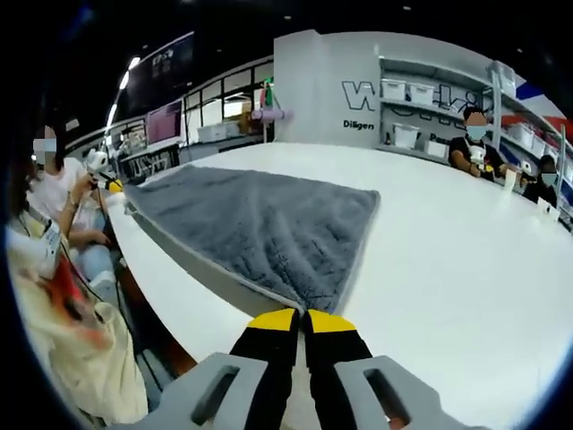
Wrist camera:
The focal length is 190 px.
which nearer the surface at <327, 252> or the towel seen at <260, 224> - The surface at <327, 252>.
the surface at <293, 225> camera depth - 24.8 centimeters.
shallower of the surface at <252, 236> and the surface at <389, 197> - The surface at <252, 236>.
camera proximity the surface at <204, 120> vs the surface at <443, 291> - The surface at <443, 291>.
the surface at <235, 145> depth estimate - 248.6 centimeters.
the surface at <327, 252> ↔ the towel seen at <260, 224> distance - 10.2 centimeters.
